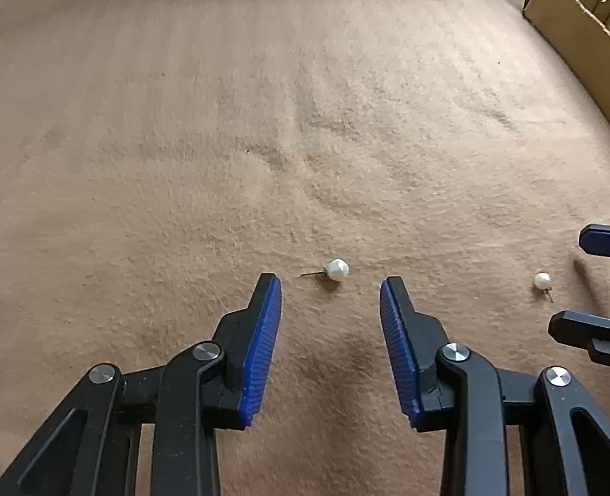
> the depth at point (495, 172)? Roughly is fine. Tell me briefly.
Maybe 18 cm.
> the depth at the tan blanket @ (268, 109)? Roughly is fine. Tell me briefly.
Maybe 18 cm.
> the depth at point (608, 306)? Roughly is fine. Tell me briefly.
Maybe 15 cm.
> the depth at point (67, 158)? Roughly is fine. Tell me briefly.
Maybe 16 cm.
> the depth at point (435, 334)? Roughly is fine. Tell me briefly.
Maybe 9 cm.
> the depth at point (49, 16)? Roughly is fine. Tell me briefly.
Maybe 20 cm.
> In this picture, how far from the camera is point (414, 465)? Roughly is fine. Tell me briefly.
12 cm, roughly.
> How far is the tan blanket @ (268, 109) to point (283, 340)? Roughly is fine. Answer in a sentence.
That's roughly 12 cm.
